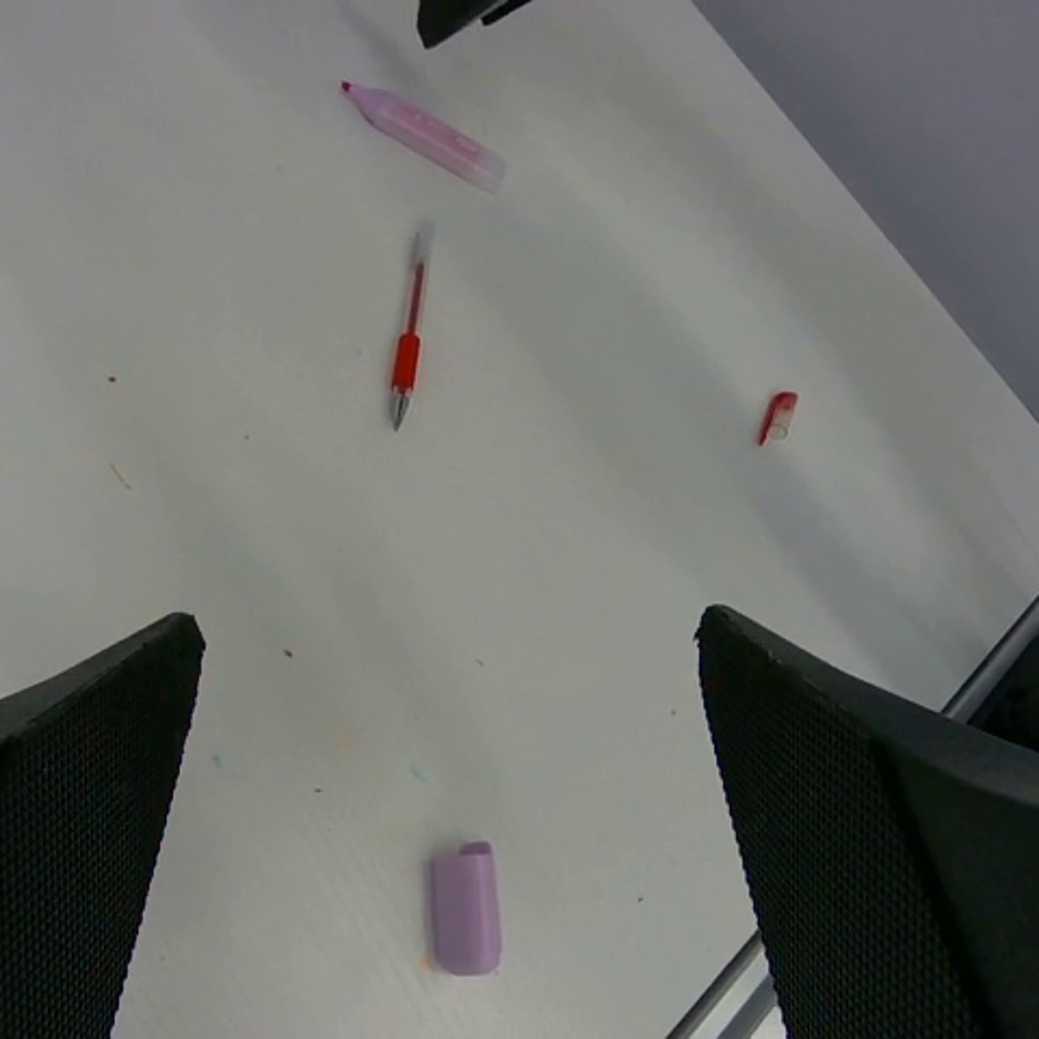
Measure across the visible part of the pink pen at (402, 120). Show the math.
Actual size ≈ 10.2 cm
Opposite edges: (343, 86), (501, 177)
Size in the image = sqrt((501 - 343)^2 + (177 - 86)^2) = 182 px
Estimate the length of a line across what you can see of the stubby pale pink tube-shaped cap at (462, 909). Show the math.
Actual size ≈ 2.3 cm
Opposite edges: (434, 911), (496, 908)
Size in the image = sqrt((496 - 434)^2 + (911 - 908)^2) = 62 px
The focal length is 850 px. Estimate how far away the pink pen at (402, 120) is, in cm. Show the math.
Distance from the camera = focal length * actual size / size in the image = 850 * 10.2 / 182 = 47.6 cm
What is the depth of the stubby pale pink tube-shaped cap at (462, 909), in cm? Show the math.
Distance from the camera = focal length * actual size / size in the image = 850 * 2.3 / 62 = 31.5 cm
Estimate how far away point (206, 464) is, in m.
0.355
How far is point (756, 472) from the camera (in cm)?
47.6
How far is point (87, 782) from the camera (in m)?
0.104
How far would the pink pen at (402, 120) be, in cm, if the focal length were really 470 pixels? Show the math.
Distance from the camera = focal length * actual size / size in the image = 470 * 10.2 / 182 = 26.3 cm
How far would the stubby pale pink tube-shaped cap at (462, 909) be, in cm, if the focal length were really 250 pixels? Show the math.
Distance from the camera = focal length * actual size / size in the image = 250 * 2.3 / 62 = 9.3 cm
